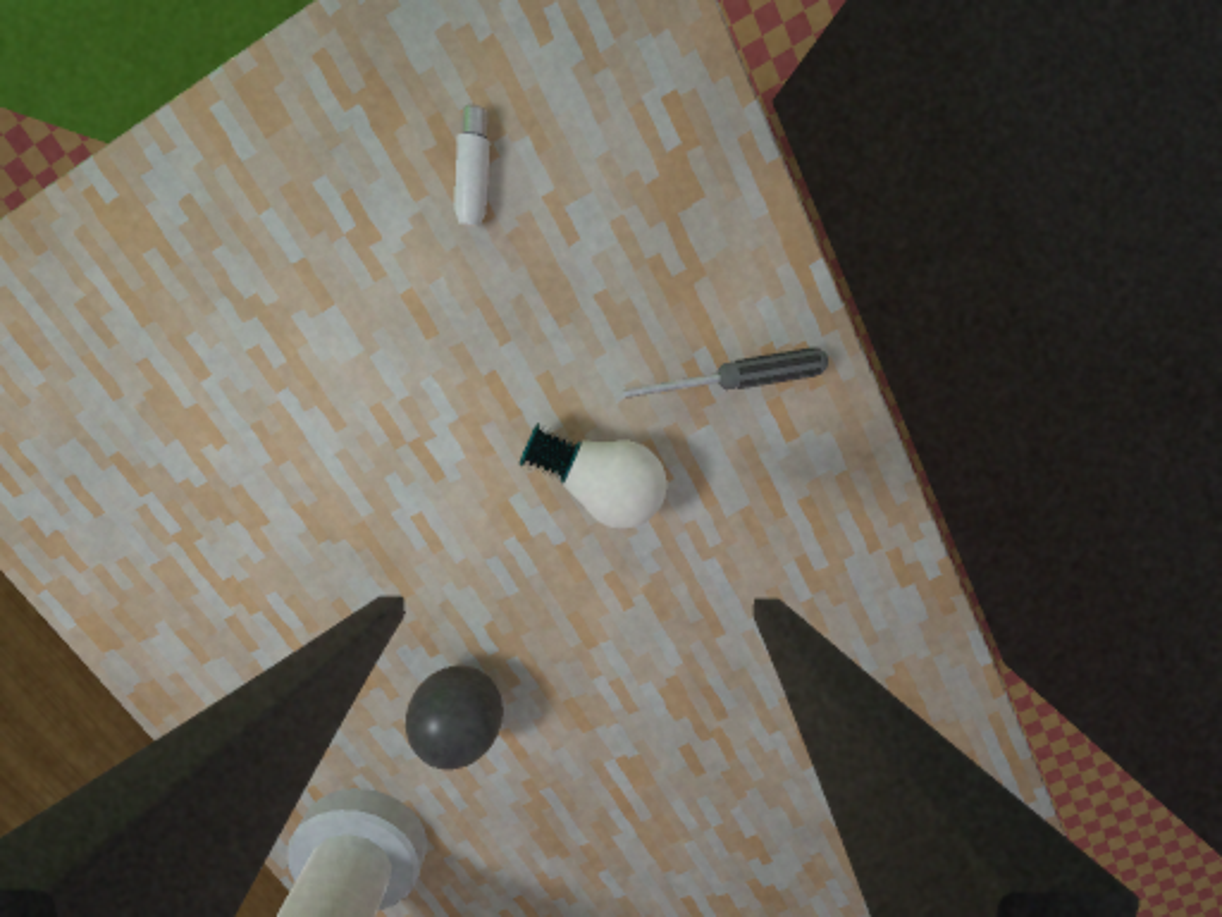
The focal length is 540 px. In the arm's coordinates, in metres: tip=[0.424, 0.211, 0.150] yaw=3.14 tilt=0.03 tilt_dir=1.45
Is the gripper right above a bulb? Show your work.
Bulb: at (602, 476)
Where the gripper would land: (593, 482)
Gap right in the image ≈ 0.005 m
Gap up in the image ≈ 0.004 m
Image right, in the arm's axes = (cos(yaw), sin(yaw)) = (cos(3.14), sin(3.14)) = (-1.000, 0.002)
Image up, in the arm's axes = (-sin(yaw), cos(yaw)) = (-0.002, -1.000)
Move = gap right · image right + gap up · image up = 0.005 · (-1.000, 0.002) + 0.004 · (-0.002, -1.000) = (-0.005, -0.004) m
Goal = tip + move = (0.424, 0.211) + (-0.005, -0.004) = (0.419, 0.207) m
Length of the move = √((-0.005)² + (-0.004)²) = 0.006 m
Lined up (within 0.02 m)? 0.006 < 0.02, so yes
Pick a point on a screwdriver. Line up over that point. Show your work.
Screwdriver: at (750, 373)
Where the gripper would land: (593, 482)
Gap right in the image ≈ 0.083 m
Gap up in the image ≈ 0.053 m
Image right, in the arm's axes = (cos(yaw), sin(yaw)) = (cos(3.14), sin(3.14)) = (-1.000, 0.002)
Image up, in the arm's axes = (-sin(yaw), cos(yaw)) = (-0.002, -1.000)
Move = gap right · image right + gap up · image up = 0.083 · (-1.000, 0.002) + 0.053 · (-0.002, -1.000) = (-0.083, -0.053) m
Goal = tip + move = (0.424, 0.211) + (-0.083, -0.053) = (0.341, 0.158) m
Length of the move = √((-0.083)² + (-0.053)²) = 0.098 m
Lined up before moving (within 0.02 m)? 0.098 ≥ 0.02, so no
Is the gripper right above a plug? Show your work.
Plug: at (471, 168)
Where the gripper would land: (593, 482)
Gap right in the image ≈ -0.060 m
Gap up in the image ≈ 0.151 m
Image right, in the arm's axes = (cos(yaw), sin(yaw)) = (cos(3.14), sin(3.14)) = (-1.000, 0.002)
Image up, in the arm's axes = (-sin(yaw), cos(yaw)) = (-0.002, -1.000)
Move = gap right · image right + gap up · image up = -0.060 · (-1.000, 0.002) + 0.151 · (-0.002, -1.000) = (0.060, -0.151) m
Goal = tip + move = (0.424, 0.211) + (0.060, -0.151) = (0.484, 0.060) m
Length of the move = √(0.060² + (-0.151)²) = 0.162 m
Lined up (within 0.02 m)? 0.162 ≥ 0.02, so no
